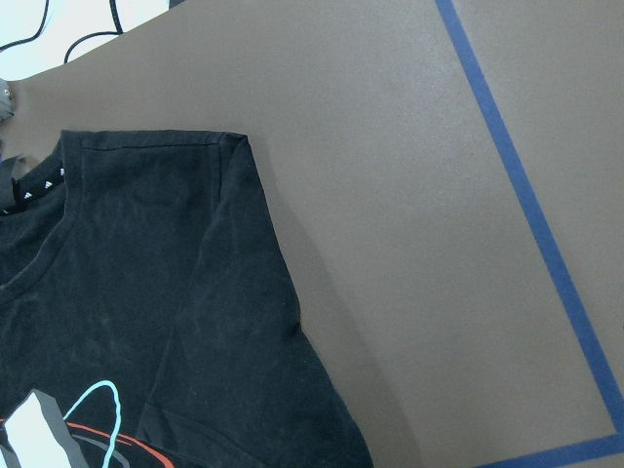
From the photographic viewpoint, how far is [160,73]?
37.6cm

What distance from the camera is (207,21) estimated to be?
1.224ft

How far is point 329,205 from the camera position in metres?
0.315

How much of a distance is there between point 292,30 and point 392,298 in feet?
0.716

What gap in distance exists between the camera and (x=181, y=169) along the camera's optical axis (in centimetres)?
34.9

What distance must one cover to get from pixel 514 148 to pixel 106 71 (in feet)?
1.105

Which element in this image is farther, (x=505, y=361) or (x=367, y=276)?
(x=367, y=276)

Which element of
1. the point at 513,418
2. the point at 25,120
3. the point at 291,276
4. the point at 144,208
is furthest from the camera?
the point at 25,120

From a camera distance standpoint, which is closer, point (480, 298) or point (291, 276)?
point (480, 298)

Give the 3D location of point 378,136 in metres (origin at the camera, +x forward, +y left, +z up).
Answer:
(0.315, -0.046, 0.067)

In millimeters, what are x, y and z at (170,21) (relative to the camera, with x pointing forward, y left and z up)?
(383, 122, 179)

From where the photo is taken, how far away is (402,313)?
0.289m

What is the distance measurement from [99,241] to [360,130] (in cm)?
22.1

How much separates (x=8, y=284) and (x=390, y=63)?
0.348 m

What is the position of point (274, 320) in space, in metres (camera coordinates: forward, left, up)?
(0.285, 0.024, -0.055)

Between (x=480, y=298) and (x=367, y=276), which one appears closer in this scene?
(x=480, y=298)

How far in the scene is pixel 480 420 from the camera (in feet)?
0.871

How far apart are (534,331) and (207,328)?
0.687 feet

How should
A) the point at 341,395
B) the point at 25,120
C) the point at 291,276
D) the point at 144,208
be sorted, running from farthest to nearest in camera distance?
the point at 25,120 → the point at 144,208 → the point at 291,276 → the point at 341,395

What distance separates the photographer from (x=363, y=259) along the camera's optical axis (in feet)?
0.990

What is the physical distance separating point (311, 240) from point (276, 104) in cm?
10.9

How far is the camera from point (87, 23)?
1.816 feet

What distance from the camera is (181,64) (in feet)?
1.221
